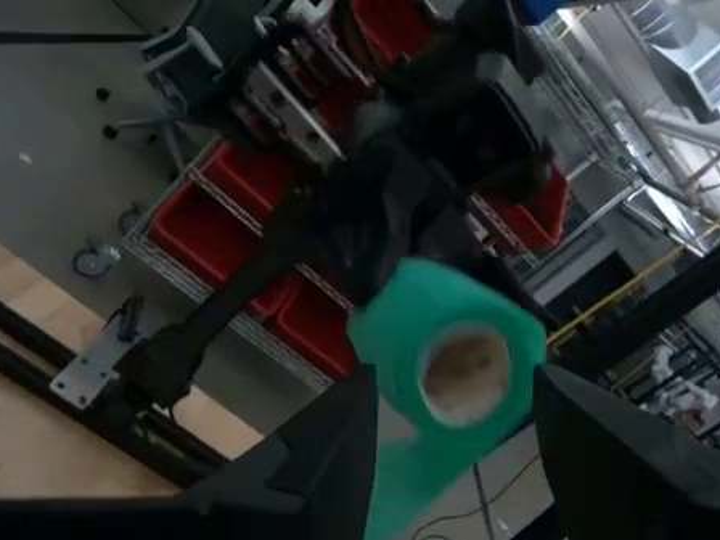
Q1. Give the along-axis distance from the fingertip plane to the open core located at (462, 367).
A1. I'd say 0.056 m.

Q2. Hey, is the hand aimed at the open core located at (462, 367) to within about 0.01 m? Return a boolean.
A2. false

